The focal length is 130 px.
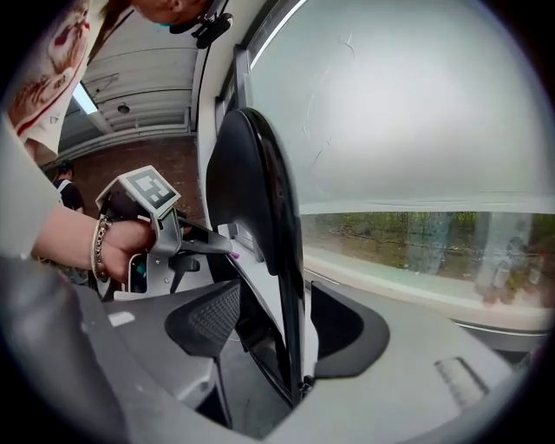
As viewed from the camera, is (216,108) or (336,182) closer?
(336,182)

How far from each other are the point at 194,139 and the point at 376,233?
3256 mm

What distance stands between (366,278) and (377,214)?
254 millimetres

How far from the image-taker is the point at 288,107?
1.817ft

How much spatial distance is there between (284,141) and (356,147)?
40.3cm

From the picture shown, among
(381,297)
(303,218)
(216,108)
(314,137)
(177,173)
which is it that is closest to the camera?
(381,297)

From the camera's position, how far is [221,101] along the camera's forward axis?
4.858 ft

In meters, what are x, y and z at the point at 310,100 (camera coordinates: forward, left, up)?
(0.438, -0.148, 0.512)

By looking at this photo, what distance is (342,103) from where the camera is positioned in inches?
13.43

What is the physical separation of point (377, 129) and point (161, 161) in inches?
123.13

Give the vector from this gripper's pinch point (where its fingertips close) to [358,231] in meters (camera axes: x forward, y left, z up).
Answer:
(0.318, -0.302, 0.010)

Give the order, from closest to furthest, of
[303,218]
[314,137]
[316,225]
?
[314,137], [316,225], [303,218]

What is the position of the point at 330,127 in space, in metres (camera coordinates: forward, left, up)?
(0.412, -0.204, 0.343)

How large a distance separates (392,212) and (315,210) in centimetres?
31.3

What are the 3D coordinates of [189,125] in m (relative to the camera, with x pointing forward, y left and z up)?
(1.896, 1.646, 1.783)

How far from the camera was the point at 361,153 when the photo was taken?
0.35 m

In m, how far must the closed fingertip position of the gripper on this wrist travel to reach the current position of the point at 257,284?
0.67

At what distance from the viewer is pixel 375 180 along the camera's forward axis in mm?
339

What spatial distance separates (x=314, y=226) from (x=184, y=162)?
9.239 ft

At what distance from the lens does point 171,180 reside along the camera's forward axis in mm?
2084

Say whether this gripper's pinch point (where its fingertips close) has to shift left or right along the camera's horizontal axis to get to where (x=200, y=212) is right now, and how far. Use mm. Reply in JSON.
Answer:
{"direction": "left", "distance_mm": 1526}

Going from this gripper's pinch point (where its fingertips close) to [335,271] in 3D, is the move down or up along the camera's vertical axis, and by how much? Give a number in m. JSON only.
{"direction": "down", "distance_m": 0.188}

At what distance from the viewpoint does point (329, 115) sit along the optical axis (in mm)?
400

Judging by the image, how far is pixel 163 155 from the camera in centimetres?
193.4

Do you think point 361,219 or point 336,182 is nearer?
point 361,219

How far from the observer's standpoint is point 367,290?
0.41 meters
